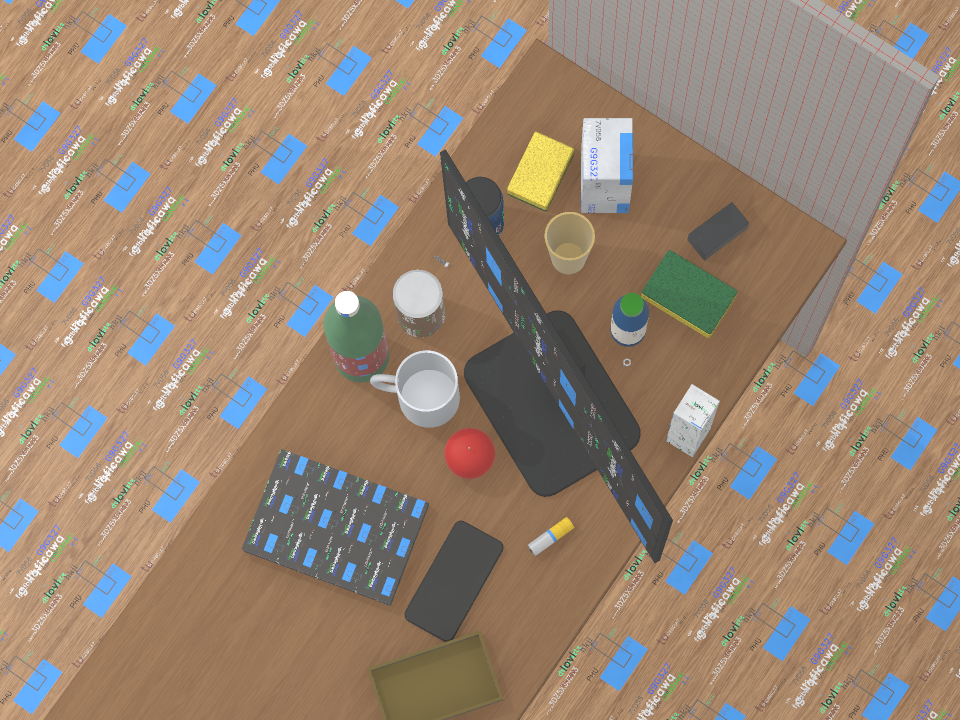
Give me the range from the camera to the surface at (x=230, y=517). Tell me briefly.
3.58 meters.
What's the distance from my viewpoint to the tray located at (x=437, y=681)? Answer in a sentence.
I'd say 3.52 meters.
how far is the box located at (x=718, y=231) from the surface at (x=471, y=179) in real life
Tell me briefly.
Somewhere around 0.35 meters.
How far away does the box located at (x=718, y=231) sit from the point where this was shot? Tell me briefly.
Maybe 3.62 meters.
